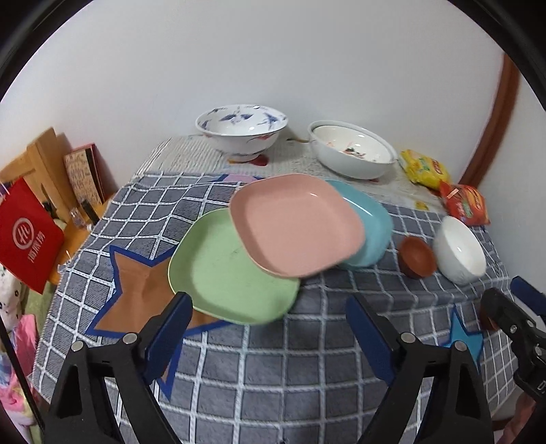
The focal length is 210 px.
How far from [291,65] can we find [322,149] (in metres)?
0.223

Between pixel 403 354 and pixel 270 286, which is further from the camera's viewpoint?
pixel 270 286

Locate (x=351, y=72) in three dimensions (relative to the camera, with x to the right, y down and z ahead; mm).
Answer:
(186, -376, 342)

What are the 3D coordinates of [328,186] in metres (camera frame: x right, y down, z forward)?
(0.077, -0.066, 0.263)

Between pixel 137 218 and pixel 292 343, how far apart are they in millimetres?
279

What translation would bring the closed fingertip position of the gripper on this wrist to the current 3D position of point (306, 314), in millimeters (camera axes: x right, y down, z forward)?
(40, 46, 79)

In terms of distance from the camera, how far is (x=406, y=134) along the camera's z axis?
43.8 cm

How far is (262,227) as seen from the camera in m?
0.252

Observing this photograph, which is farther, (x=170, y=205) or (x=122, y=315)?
(x=170, y=205)

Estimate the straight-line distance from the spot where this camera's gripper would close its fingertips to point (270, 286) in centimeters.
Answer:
10.0

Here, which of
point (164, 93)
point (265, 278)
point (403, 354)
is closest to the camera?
point (403, 354)

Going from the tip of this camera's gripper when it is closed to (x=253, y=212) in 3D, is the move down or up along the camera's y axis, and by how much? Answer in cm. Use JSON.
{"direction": "up", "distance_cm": 6.5}

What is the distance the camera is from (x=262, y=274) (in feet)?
0.782

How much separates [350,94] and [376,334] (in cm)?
51.2

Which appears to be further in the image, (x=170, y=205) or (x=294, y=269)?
(x=170, y=205)

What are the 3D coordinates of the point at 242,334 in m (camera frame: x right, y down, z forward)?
(-0.028, 0.099, 0.198)

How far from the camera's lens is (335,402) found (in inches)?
6.15

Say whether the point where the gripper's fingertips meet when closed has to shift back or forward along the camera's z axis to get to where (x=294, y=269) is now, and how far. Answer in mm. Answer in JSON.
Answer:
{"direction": "forward", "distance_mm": 84}

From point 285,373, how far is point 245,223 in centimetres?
17.2

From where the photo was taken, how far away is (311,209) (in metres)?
0.266

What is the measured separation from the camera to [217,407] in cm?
14.6

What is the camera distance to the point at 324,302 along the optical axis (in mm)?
214

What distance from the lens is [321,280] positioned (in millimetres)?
235

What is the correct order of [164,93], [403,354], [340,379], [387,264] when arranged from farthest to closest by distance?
[164,93]
[387,264]
[340,379]
[403,354]

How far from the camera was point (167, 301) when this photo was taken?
8.13 inches

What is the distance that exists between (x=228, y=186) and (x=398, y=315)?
0.305 meters

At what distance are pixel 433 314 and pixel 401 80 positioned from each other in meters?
0.512
